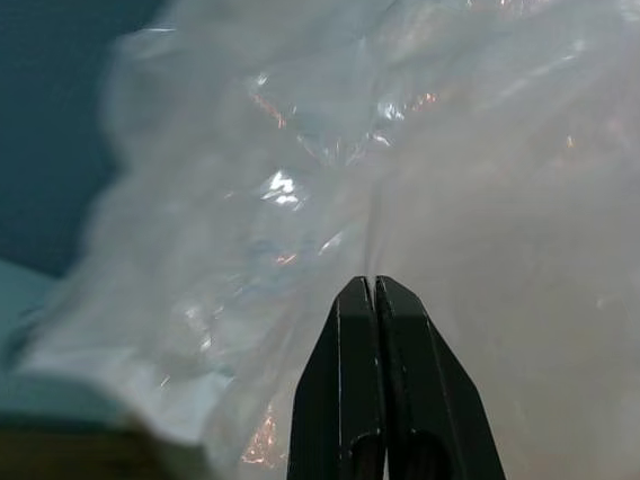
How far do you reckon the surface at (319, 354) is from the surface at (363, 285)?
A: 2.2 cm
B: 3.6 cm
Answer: A
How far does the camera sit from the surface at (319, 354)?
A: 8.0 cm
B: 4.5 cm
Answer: A
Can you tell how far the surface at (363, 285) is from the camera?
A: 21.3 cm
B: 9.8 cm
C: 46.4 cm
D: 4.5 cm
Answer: B
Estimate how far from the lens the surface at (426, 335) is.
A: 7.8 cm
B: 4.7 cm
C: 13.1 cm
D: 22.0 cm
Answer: A
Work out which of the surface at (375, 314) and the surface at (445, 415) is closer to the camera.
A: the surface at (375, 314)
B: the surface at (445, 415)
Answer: B
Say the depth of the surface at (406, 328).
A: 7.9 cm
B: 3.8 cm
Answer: A
